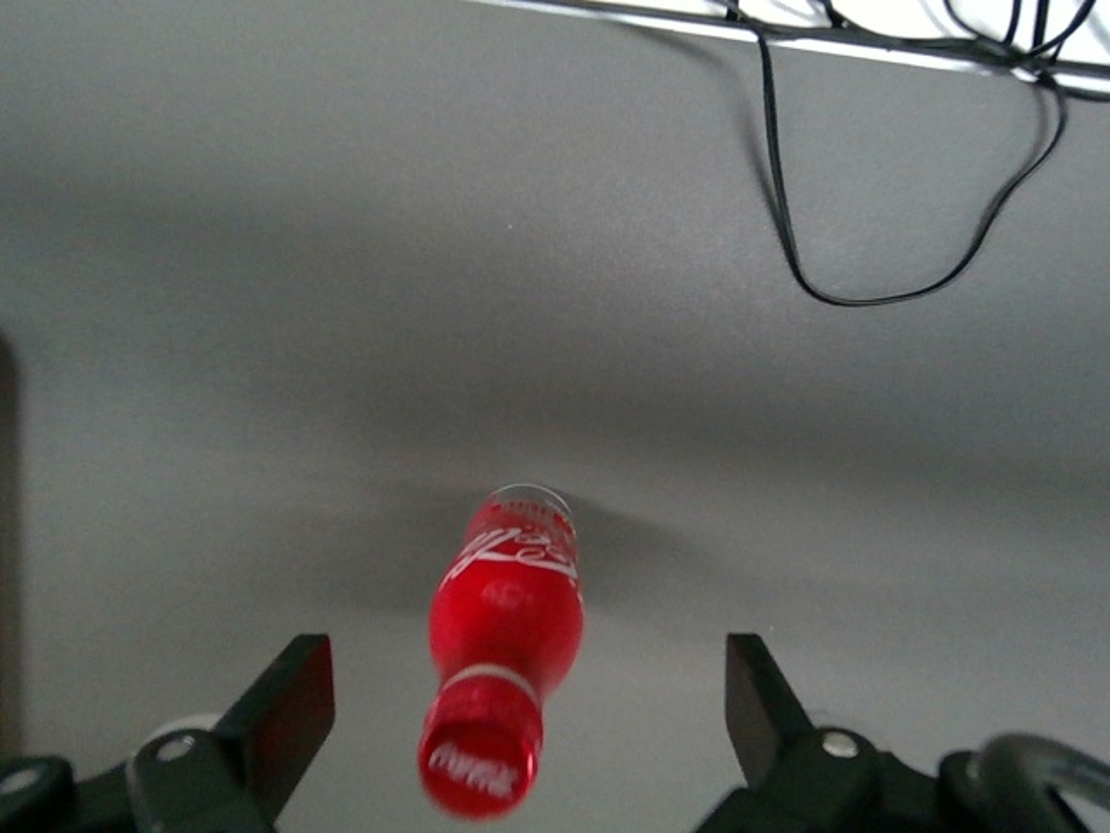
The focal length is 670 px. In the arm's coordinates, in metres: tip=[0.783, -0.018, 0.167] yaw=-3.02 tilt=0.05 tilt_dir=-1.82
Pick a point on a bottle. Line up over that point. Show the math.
Bottle: at (507, 606)
Going straight down, the gripper lands at: (530, 569)
Error right in the picture ≈ -0.006 m
Error up in the picture ≈ -0.006 m
Picture right, in the arm's axes = (cos(yaw), sin(yaw)) = (cos(-3.02), sin(-3.02)) = (-0.993, -0.121)
Picture up, in the arm's axes = (-sin(yaw), cos(yaw)) = (0.121, -0.993)
Move = error right * picture right + error up * picture up = -0.006 * (-0.993, -0.121) + (-0.006) * (0.121, -0.993) = (0.005, 0.007) m
New position = tip + move = (0.783, -0.018) + (0.005, 0.007) = (0.788, -0.011) m
Distance to move = sqrt(0.005^2 + 0.007^2) = 0.009 m
Lined up to begin with (within 0.02 m)? 0.009 < 0.02, so yes
